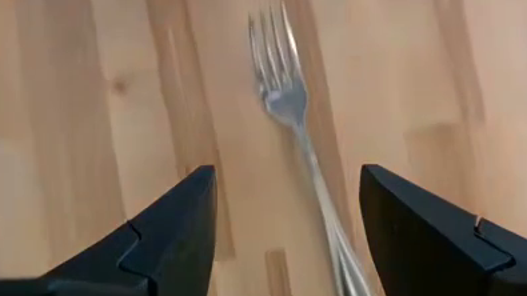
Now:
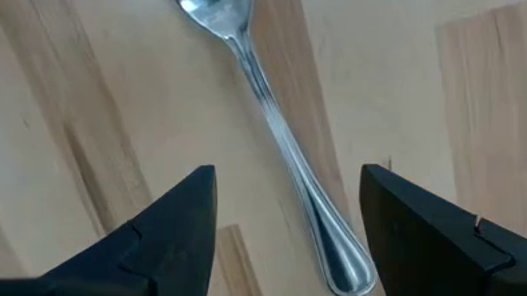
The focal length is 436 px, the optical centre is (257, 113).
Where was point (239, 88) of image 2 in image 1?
[294, 157]
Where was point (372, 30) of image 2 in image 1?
[370, 130]
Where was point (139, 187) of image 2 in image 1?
[224, 216]
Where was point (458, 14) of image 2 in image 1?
[417, 126]
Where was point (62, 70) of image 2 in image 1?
[193, 135]
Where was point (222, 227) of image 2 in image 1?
[273, 251]
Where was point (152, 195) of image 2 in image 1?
[232, 222]
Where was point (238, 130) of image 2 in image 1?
[290, 183]
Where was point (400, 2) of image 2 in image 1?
[386, 116]
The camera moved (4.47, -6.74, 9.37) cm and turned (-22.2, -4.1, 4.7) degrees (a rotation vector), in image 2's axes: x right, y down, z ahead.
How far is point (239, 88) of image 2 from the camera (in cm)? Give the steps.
Match in image 1: (294, 157)
Lens distortion: small
With the camera's turn undone = (294, 157) rotated by (22.2, 4.1, -4.7) degrees = (325, -21)
Parallax in y = -21 - 88 = -109 px
Pixels from centre = -21 - 113 = -134 px
Depth = (focal length · move down - pixels from centre · move ahead) / parallax = (436 · (-6.74) - (-134) · 9.37) / (-109) = (-2938.64 - (-1255.58)) / (-109) = -1683.06 / (-109) = 15.4 cm
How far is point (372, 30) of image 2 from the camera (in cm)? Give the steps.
Match in image 1: (370, 130)
Lens distortion: small
With the camera's turn undone = (370, 130) rotated by (22.2, 4.1, -4.7) degrees = (407, -59)
Parallax in y = -59 - 30 = -89 px
Pixels from centre = -59 - 113 = -172 px
Depth = (focal length · move down - pixels from centre · move ahead) / parallax = (436 · (-6.74) - (-172) · 9.37) / (-89) = (-2938.64 - (-1611.64)) / (-89) = -1327 / (-89) = 14.9 cm
